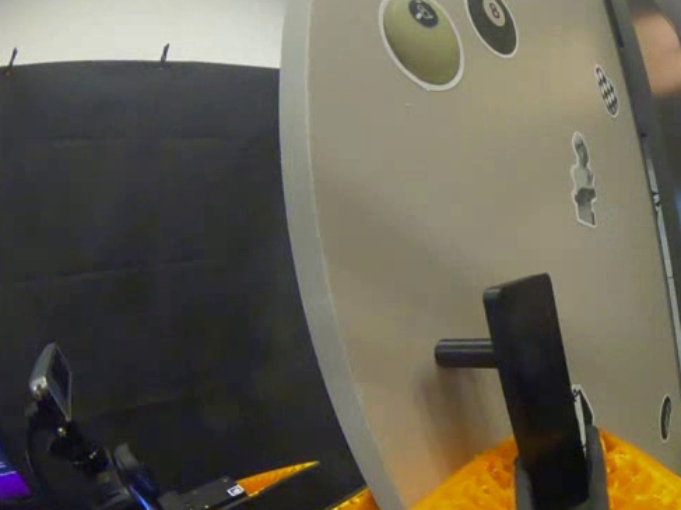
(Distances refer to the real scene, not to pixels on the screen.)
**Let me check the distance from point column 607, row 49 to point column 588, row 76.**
approximately 0.099 m

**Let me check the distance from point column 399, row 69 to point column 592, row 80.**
approximately 0.219 m

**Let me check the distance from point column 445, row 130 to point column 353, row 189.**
approximately 0.052 m

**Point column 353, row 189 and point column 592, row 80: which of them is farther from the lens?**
point column 592, row 80

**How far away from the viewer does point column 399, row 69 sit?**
approximately 0.143 m

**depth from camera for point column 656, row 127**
approximately 0.309 m

